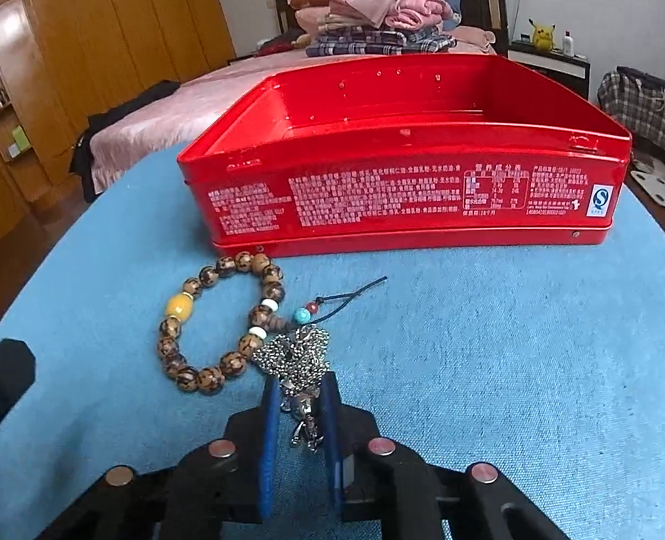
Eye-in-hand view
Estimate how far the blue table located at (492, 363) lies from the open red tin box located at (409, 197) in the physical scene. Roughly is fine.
~8 centimeters
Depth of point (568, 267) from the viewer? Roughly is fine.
~15 centimeters
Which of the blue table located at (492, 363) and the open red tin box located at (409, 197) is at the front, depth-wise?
the blue table
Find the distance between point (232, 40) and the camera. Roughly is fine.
~299 centimeters
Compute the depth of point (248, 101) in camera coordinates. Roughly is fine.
~25 centimeters
